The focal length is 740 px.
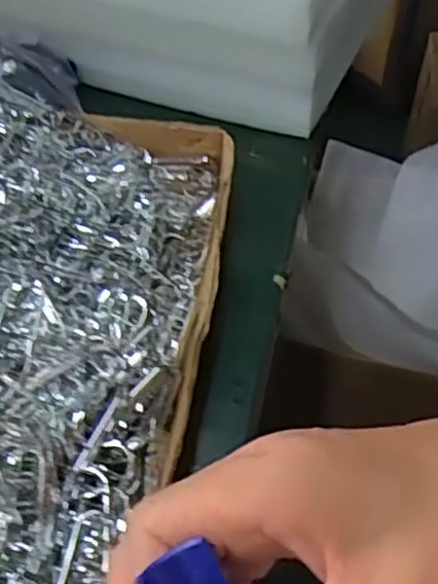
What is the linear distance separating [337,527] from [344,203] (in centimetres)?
96.7

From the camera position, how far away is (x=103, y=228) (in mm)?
449

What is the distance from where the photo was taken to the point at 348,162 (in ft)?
3.829

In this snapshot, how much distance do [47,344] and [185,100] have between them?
330 millimetres

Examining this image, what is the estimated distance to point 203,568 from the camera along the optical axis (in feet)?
0.660

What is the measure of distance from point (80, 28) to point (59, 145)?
139 millimetres

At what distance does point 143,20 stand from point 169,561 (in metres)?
0.460

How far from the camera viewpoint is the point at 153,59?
0.597m

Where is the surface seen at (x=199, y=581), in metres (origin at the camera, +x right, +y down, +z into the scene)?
(-0.005, 0.080, 0.200)

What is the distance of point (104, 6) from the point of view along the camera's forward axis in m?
0.566

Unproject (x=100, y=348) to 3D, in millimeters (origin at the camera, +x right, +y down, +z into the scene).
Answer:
(-57, 28, 361)

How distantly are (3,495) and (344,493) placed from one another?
167 mm

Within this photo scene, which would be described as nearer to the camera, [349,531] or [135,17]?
[349,531]

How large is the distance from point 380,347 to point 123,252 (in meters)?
0.510

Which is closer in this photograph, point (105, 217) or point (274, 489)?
point (274, 489)

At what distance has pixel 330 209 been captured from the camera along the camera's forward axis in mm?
1130

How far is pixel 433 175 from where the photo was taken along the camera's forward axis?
1060mm

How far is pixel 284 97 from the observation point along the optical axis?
1.902 feet

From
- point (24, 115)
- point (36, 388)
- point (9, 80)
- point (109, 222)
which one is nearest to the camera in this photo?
point (36, 388)

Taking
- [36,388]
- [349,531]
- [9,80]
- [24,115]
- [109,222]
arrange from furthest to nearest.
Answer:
1. [9,80]
2. [24,115]
3. [109,222]
4. [36,388]
5. [349,531]

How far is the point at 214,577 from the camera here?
20.1 centimetres

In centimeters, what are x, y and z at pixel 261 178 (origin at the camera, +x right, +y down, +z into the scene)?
(3.4, -8.8, 57.9)

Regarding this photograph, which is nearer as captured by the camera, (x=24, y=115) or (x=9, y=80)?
(x=24, y=115)
